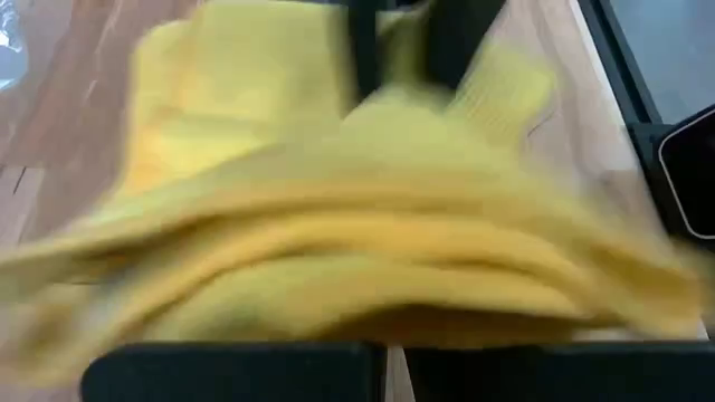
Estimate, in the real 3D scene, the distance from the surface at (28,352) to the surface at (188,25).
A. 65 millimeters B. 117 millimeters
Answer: B.
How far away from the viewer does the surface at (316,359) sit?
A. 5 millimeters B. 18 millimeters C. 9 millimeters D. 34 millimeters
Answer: D.
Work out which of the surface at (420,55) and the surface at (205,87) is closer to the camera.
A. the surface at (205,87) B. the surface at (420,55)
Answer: B.
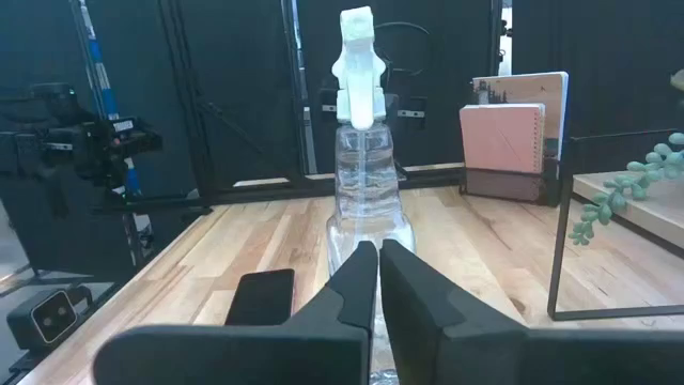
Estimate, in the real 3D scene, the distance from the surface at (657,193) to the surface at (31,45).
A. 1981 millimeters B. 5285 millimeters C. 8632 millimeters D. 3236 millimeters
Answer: A.
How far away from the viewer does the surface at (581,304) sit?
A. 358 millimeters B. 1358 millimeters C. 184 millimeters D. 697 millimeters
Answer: A.
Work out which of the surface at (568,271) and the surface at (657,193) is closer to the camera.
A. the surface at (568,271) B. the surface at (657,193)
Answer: B.
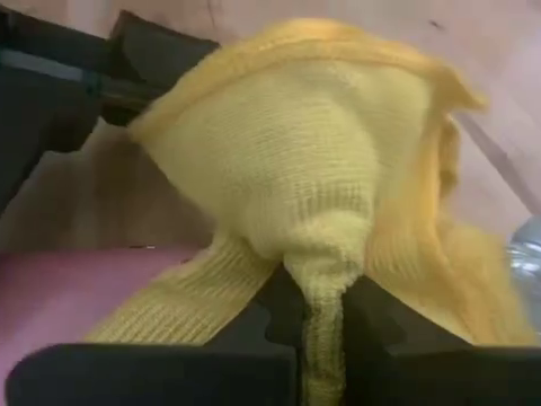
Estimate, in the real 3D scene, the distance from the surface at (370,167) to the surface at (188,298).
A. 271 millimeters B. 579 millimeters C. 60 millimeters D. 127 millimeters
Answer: C.
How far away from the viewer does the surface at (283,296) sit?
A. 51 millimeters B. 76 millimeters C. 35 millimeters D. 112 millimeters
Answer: B.
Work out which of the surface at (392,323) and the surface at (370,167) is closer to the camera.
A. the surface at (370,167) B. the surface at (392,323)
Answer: B.
